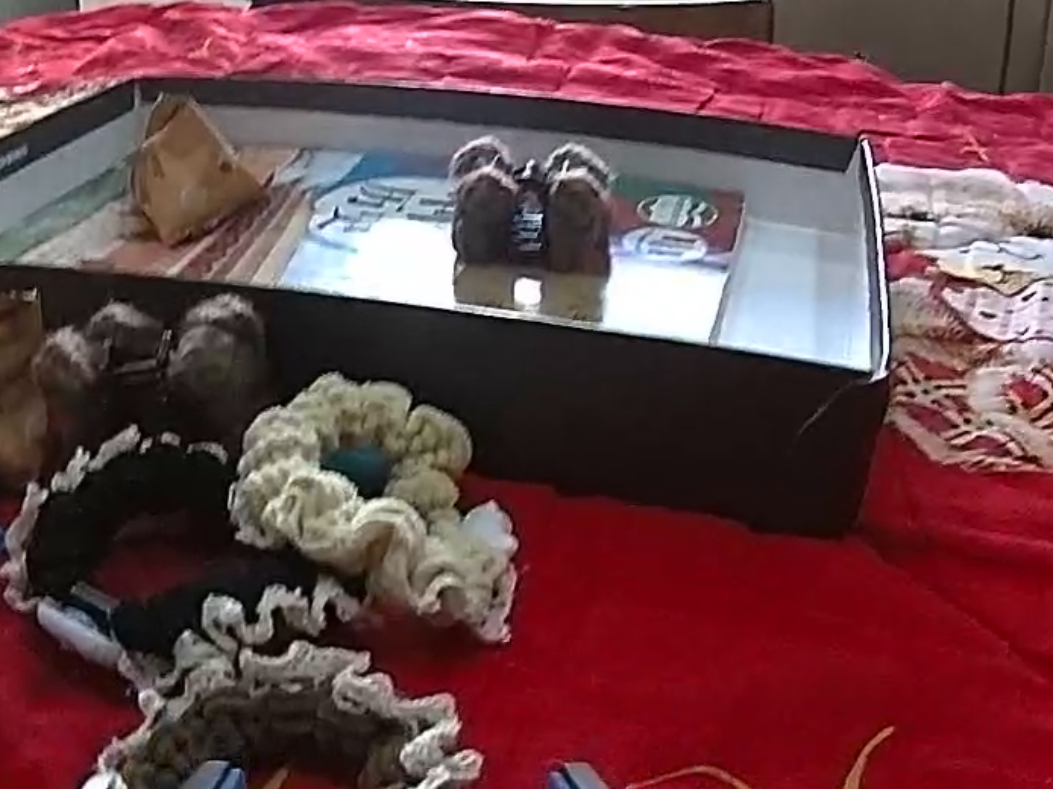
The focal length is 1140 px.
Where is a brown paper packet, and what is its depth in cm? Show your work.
Position in the image: (190, 176)
Endpoints: (141, 215), (222, 137)
Size in pixels = sqrt((222 - 141)^2 + (215 - 137)^2) = 112 px
True size: about 4.1 cm
Depth = focal length * true size / size in pixels = 1140 * 4.1 / 112 = 41.7 cm
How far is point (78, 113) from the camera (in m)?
0.447
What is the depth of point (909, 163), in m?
0.488
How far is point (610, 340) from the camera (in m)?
0.239
